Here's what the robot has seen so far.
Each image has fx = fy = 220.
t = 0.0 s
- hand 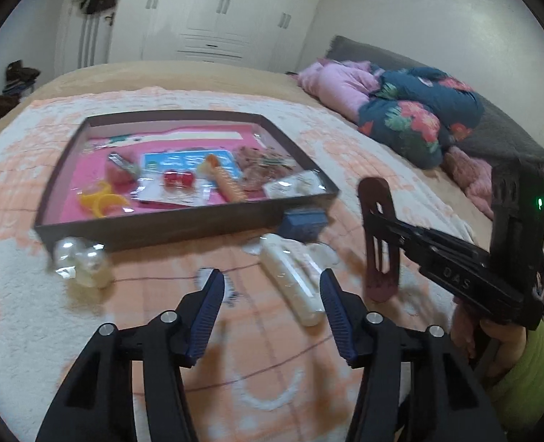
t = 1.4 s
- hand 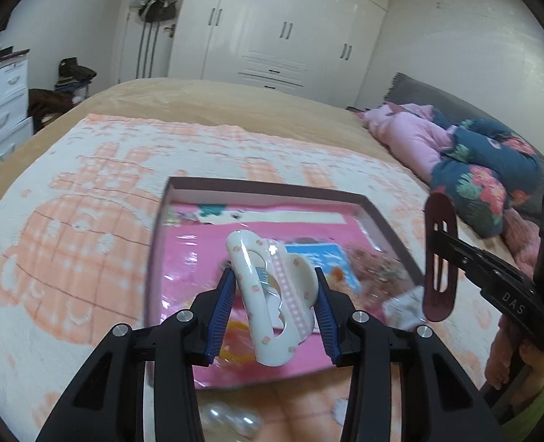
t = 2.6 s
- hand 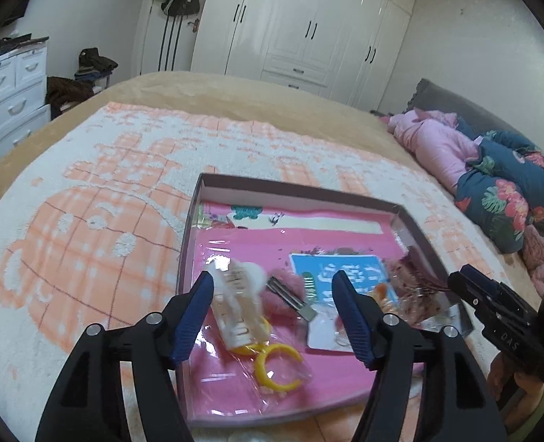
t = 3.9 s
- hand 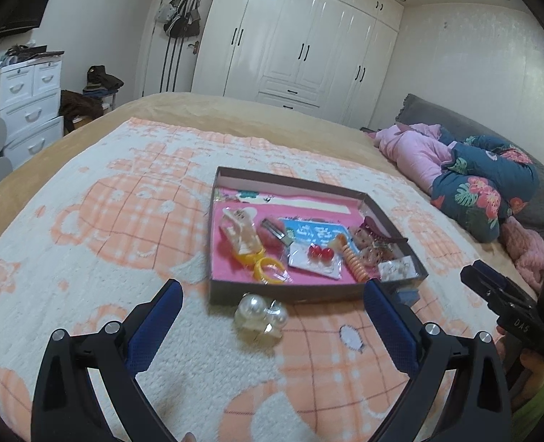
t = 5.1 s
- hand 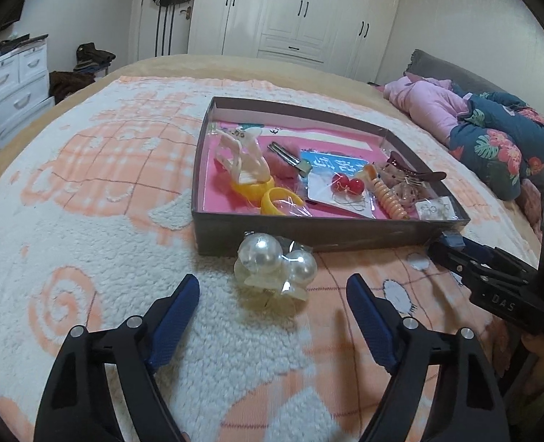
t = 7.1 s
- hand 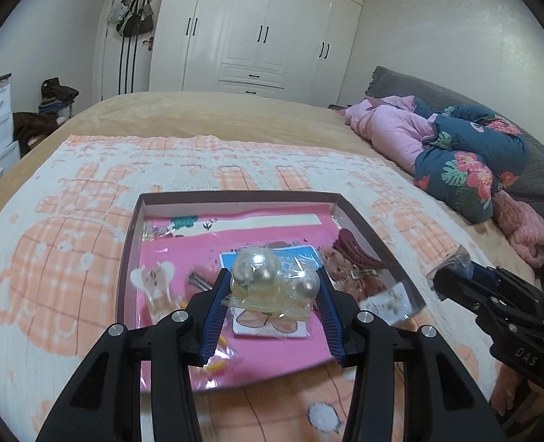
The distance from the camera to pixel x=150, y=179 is 33 cm.
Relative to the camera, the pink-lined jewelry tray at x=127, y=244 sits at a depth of 19 cm.
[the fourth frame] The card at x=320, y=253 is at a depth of 28 cm.
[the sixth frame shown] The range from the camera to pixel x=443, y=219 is 48 cm.
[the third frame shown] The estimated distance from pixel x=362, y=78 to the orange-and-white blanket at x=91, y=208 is 296 cm.
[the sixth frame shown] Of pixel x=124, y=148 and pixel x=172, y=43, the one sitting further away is pixel x=172, y=43.
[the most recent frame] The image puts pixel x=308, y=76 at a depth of 232 cm.
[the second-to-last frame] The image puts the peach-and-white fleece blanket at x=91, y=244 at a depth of 12 cm.
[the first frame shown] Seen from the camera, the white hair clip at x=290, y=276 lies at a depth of 16 cm.
